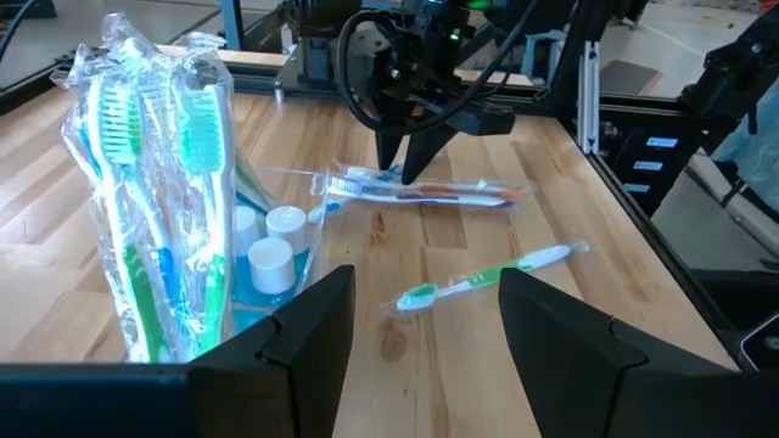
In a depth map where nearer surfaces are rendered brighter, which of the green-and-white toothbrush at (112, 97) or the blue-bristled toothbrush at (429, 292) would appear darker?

the blue-bristled toothbrush

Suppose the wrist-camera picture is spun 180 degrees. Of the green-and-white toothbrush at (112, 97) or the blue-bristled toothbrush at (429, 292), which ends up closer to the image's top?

the blue-bristled toothbrush

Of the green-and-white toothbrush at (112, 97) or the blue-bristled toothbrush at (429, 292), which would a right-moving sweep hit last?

the blue-bristled toothbrush

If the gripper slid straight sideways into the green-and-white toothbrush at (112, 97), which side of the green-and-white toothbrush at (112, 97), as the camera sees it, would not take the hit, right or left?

left

